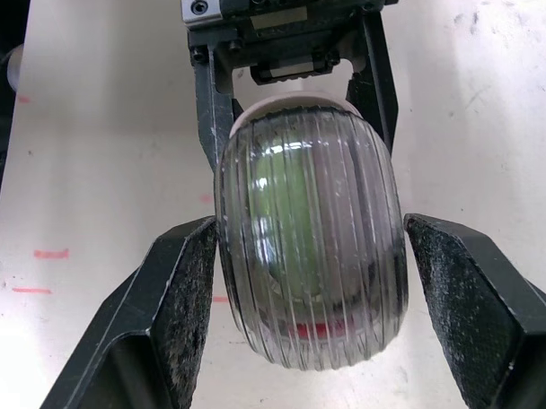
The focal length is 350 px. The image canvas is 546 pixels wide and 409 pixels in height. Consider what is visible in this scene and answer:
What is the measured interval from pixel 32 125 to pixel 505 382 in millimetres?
249

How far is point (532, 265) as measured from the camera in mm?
168

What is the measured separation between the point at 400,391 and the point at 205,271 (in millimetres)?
126

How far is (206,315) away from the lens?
9.1 centimetres

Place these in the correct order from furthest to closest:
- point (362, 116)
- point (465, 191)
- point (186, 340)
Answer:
point (465, 191), point (362, 116), point (186, 340)

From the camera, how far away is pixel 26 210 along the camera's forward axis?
0.20 meters

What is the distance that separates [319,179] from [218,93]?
6.0cm

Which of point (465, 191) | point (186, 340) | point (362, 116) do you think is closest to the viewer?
point (186, 340)

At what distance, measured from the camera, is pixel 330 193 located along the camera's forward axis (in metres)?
0.08

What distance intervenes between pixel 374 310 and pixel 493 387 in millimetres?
28

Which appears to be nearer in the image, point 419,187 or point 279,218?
point 279,218

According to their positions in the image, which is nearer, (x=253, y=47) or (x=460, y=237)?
(x=460, y=237)

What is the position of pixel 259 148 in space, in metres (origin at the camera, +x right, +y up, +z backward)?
(-0.003, 0.014, -0.086)

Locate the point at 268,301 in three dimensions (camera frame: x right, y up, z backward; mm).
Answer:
(-1, -23, -83)

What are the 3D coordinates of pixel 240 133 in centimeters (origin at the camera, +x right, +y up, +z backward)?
(-0.9, 1.9, -9.3)

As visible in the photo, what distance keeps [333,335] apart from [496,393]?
0.03m

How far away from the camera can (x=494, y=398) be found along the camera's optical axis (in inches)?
2.44

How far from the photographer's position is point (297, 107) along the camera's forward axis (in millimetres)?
90

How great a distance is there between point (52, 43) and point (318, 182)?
0.728 feet

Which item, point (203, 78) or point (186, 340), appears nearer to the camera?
point (186, 340)

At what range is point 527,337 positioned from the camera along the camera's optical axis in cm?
5.5

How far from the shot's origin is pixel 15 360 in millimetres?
188

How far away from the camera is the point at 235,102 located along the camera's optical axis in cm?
12.4
